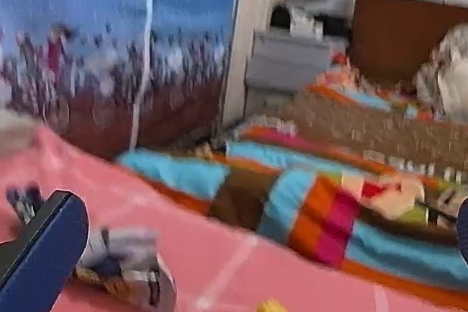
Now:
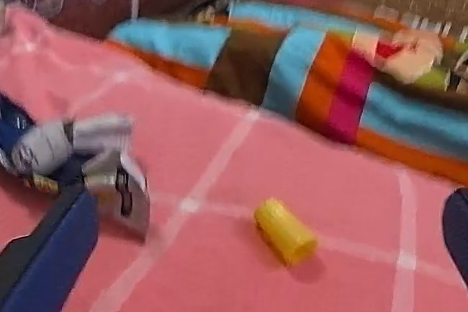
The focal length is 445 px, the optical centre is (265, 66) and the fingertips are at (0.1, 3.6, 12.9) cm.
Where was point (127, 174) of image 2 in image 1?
[159, 271]
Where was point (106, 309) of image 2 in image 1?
out of view
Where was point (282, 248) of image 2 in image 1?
out of view
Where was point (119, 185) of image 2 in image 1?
[151, 281]
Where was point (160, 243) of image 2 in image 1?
out of view
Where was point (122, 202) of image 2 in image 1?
[150, 295]
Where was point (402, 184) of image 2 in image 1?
[377, 294]
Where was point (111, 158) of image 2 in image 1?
[144, 260]
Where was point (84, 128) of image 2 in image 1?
[118, 236]
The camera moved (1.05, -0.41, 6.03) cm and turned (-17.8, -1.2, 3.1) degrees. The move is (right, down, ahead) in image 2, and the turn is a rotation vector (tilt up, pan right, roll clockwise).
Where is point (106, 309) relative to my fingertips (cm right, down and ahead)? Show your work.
Same point in image 1: out of view, so can't triangulate
Estimated depth ≈ 13.7 cm
Right of the camera ≈ -5.8 cm
Down from the camera ≈ 8.9 cm
Offset = (right, down, depth) − fingertips = (-5.8, 8.9, 13.7) − (0.1, 3.6, 12.9) = (-5.9, 5.3, 0.8) cm
If I closed now, would that point be between the fingertips? no
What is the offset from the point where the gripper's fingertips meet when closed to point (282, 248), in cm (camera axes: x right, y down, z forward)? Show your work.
Same point in image 1: out of view, so can't triangulate
Estimated depth ≈ 17.6 cm
Right of the camera ≈ 0.7 cm
Down from the camera ≈ 7.6 cm
Offset = (right, down, depth) − fingertips = (0.7, 7.6, 17.6) − (0.1, 3.6, 12.9) = (0.6, 4.0, 4.7) cm
If I closed now, would that point be between the fingertips? no
